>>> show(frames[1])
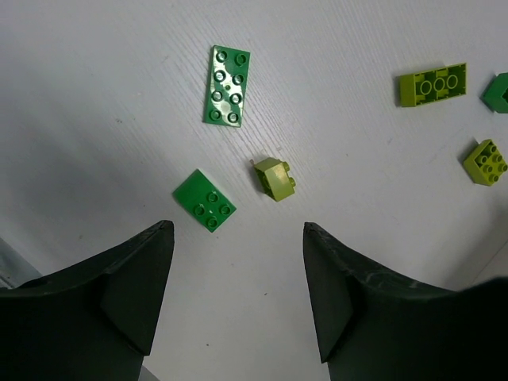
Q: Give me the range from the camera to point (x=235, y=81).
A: 262 mm.
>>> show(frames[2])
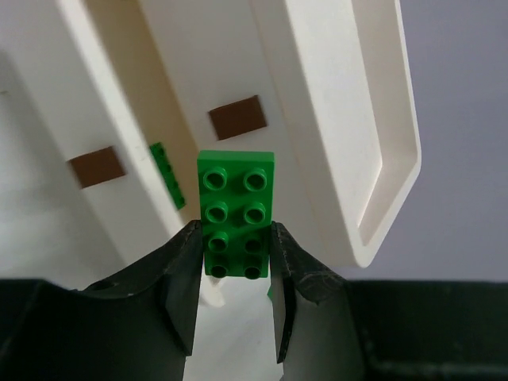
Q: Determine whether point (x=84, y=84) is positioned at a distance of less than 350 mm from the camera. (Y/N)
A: Y.
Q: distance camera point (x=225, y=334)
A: 468 mm.
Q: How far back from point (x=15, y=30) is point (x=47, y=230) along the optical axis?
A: 93 mm.
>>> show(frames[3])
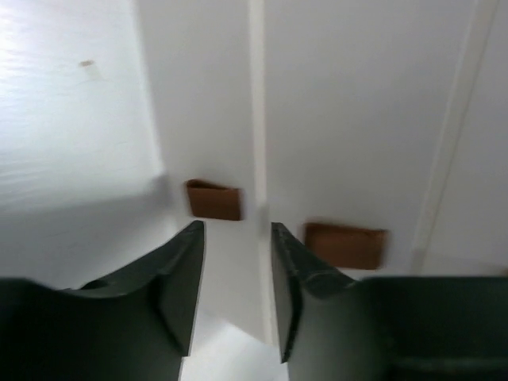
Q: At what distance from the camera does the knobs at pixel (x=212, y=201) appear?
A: 178 mm.
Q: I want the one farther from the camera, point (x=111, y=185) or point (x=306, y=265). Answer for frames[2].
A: Point (x=111, y=185).
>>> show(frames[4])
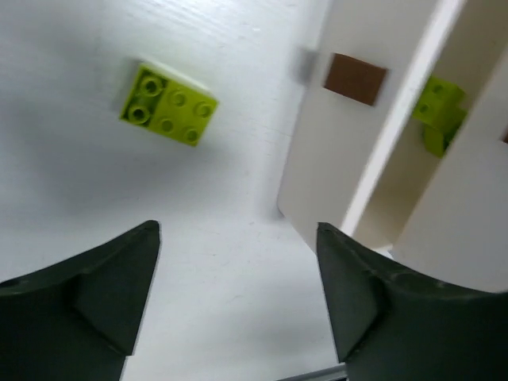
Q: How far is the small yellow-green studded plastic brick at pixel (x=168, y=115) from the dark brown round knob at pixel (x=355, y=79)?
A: 105 mm.
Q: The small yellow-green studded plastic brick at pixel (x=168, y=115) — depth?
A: 172 mm.
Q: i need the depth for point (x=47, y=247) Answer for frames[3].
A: 154 mm.
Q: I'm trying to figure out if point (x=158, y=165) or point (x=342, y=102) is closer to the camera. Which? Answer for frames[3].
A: Point (x=342, y=102).
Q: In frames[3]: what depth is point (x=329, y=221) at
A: 147 mm.
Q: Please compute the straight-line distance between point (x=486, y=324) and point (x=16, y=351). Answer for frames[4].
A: 85 mm.
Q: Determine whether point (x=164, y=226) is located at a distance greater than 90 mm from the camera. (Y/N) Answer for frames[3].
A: Y.
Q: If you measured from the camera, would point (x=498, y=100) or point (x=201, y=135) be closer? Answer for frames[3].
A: Point (x=498, y=100).
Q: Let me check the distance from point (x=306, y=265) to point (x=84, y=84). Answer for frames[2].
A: 167 mm.
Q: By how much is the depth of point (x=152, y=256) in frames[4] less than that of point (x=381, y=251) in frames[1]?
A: 221 mm.
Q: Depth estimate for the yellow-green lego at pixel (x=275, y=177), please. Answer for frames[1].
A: 271 mm.
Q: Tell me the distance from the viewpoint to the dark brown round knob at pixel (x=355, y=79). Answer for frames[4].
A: 171 mm.
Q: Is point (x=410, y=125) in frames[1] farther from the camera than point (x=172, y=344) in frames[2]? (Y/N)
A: Y.
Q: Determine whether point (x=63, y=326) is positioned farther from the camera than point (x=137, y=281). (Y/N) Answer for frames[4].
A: N.
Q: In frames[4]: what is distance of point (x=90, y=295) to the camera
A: 87 mm.
